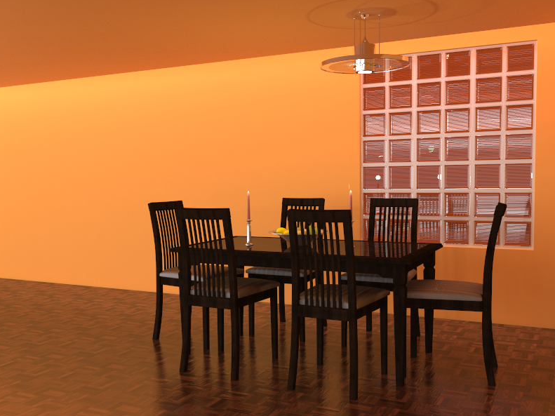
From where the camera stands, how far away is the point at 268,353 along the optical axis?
3.29 meters

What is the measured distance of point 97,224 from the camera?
530 centimetres

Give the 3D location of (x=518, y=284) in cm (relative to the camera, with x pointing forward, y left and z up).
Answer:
(386, -147, -47)

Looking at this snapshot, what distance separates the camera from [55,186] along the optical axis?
5.50 m

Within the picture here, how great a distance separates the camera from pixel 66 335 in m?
3.69

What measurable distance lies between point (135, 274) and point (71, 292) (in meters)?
0.55

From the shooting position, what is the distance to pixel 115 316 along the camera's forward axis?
4.19 metres

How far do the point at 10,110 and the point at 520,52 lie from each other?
4353mm

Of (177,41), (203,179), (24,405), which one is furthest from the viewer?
(203,179)

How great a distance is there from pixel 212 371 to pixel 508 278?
1.98 m

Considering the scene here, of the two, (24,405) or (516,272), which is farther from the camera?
(516,272)

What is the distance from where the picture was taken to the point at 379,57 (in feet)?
9.40

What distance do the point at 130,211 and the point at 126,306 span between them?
0.95m

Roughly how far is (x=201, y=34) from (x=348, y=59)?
0.93 metres

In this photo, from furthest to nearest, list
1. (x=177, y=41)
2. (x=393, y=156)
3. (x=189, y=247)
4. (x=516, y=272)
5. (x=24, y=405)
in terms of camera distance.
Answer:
1. (x=393, y=156)
2. (x=516, y=272)
3. (x=177, y=41)
4. (x=189, y=247)
5. (x=24, y=405)

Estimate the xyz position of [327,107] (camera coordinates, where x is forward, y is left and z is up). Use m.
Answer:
(4.34, -0.34, 0.69)

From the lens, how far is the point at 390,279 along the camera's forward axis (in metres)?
3.27

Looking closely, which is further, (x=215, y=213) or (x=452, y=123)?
(x=452, y=123)

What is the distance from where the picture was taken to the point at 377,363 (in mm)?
3123

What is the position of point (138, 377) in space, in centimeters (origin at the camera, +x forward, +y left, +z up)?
(290, 66, -80)

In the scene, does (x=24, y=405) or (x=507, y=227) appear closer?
(x=24, y=405)

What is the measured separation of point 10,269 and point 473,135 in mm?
4323

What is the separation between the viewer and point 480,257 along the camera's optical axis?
3949mm
